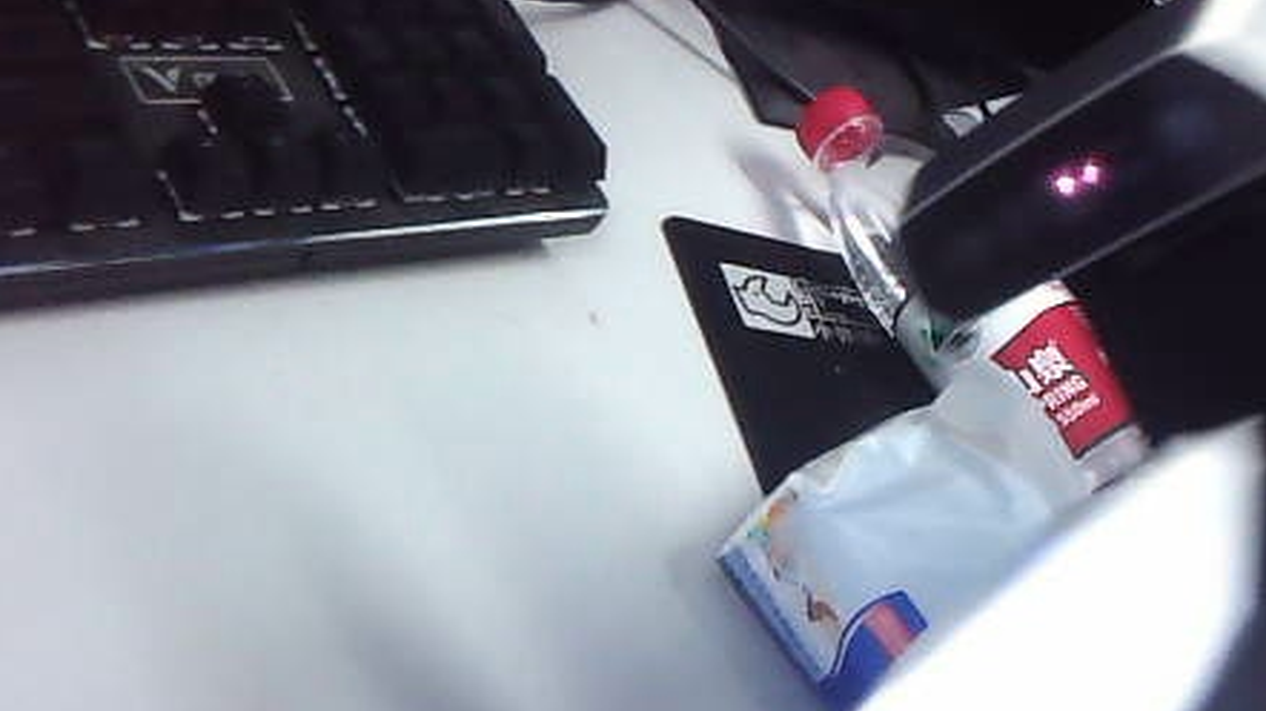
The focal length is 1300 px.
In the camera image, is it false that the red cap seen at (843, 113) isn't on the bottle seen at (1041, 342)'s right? No
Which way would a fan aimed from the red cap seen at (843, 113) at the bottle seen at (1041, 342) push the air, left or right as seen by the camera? Right
